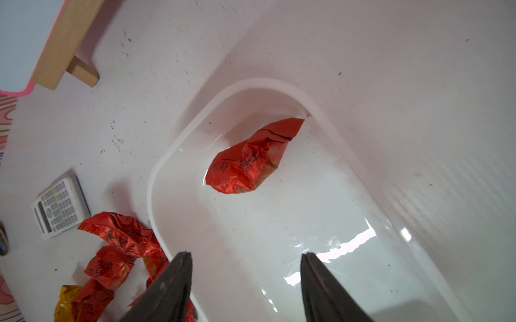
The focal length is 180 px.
Your fingertips get to the red sachet at column 242, row 165 if you move the hand 0.7 cm to the left, 2.2 cm up and 6.1 cm forward.
Depth-wise, along the approach, the crinkled red foil tea bag at column 121, row 229 lies in front of the fingers by 12.2 cm.
In this image, the crinkled red foil tea bag at column 121, row 229 sits on the gripper's left.
